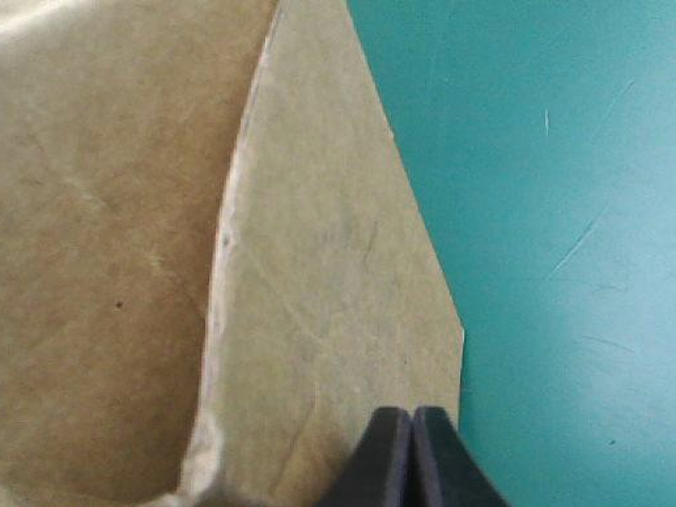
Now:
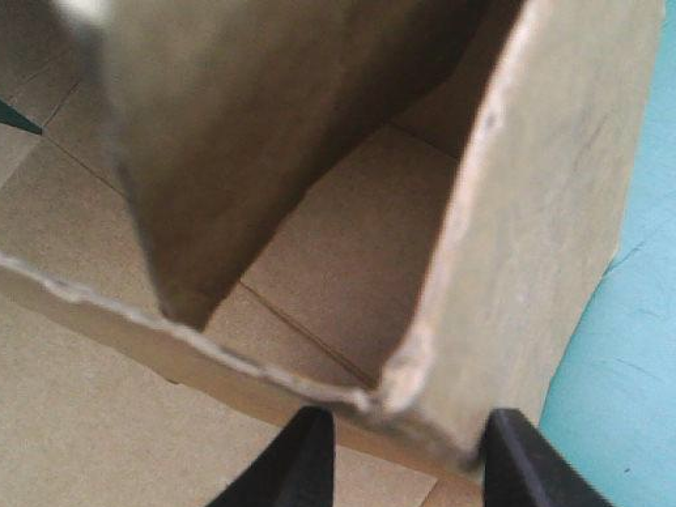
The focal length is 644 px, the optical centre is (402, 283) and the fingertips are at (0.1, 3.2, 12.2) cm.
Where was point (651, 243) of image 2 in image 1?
[602, 220]
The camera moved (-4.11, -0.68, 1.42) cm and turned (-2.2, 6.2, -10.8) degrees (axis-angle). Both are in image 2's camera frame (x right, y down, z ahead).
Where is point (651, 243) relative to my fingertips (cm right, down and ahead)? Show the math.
Same point in image 1: (602, 220)
Lens distortion: small
Corrected for the turn = (602, 220) rotated by (2.2, -6.2, 10.8) degrees = (539, 228)
Parallax in x = 539 − 651 = -112 px
Pixels from centre = 539 − 402 = 137 px
Depth = (focal length × move right − pixels from centre × move ahead) ÷ parallax = (644 × (-4.11) − 137 × 1.42) ÷ (-112) = (-2646.84 − 194.54) ÷ (-112) = -2841.38 ÷ (-112) = 25.4 cm
Right of the camera = (x − centre x) × depth ÷ focal length = (651 − 402) × 25.4 ÷ 644 = 9.8 cm
Down from the camera = (y − centre y) × depth ÷ focal length = (243 − 283) × 25.4 ÷ 644 = -1.6 cm
Offset = (right, down, depth) − fingertips = (9.8, -1.6, 25.4) − (0.1, 3.2, 12.2) = (9.7, -4.8, 13.2) cm
If I closed now, would that point be between the fingertips? no
